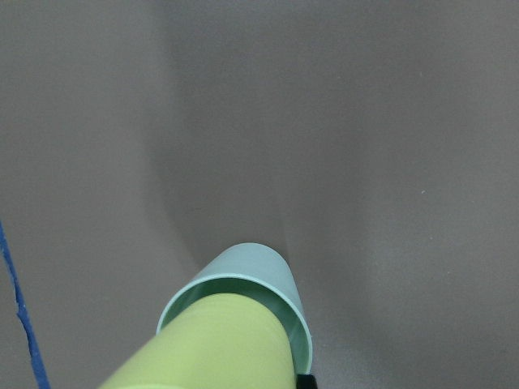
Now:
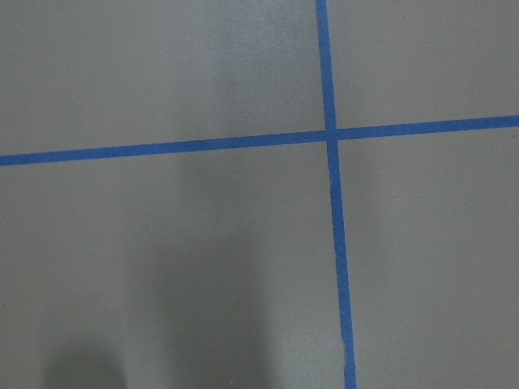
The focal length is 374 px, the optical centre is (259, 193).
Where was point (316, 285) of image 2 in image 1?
out of view
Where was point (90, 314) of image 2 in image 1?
[216, 125]
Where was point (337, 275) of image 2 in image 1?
out of view
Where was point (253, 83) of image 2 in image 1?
out of view
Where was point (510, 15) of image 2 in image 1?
out of view
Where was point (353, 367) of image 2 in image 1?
out of view
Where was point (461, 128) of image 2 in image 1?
out of view
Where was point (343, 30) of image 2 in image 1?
out of view
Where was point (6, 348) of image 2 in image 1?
[113, 186]
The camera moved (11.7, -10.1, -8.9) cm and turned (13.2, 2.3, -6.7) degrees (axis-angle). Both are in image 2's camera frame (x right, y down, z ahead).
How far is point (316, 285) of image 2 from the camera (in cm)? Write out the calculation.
Same point in image 1: out of view, so can't triangulate
Estimated depth ~ 33.1 cm
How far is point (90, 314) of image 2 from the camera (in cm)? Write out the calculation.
Same point in image 1: (216, 125)
Lens distortion: small
With the camera's turn undone = (216, 125) rotated by (-13.2, -2.3, 6.7) degrees = (205, 206)
Disparity in x = 205 - 90 = 115 px
Pixels from centre = 205 - 259 = -54 px
Depth = (focal length * move right - pixels from centre * move ahead) / disparity = (374 * 11.7 - (-54) * (-8.9)) / 115 = (4375.8 - 480.6) / 115 = 3895.2 / 115 = 33.9 cm
